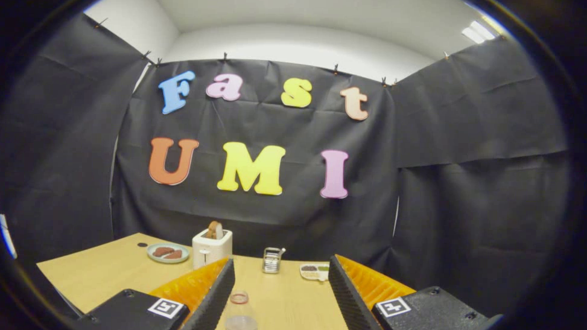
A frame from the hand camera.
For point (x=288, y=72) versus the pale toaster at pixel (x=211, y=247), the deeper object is point (x=288, y=72).
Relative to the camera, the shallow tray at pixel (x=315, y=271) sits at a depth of 27 in.
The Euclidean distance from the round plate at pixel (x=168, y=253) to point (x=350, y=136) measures 47 in.
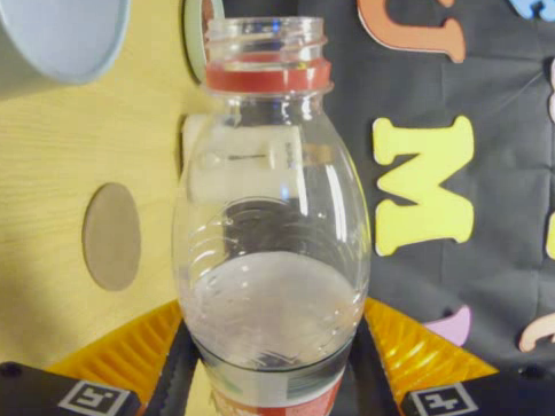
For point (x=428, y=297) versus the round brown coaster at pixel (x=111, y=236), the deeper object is point (x=428, y=297).
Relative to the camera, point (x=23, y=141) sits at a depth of 8 in.
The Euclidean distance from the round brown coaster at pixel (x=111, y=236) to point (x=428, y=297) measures 33 in.
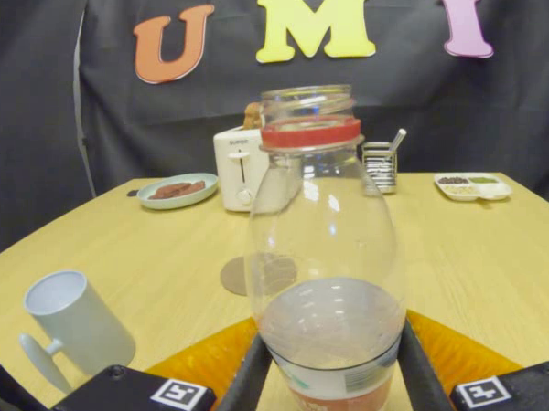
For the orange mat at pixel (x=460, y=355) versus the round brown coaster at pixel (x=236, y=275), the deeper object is the round brown coaster.
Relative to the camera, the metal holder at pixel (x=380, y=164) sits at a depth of 22 in.
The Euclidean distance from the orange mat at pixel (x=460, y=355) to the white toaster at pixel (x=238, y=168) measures 19 in.
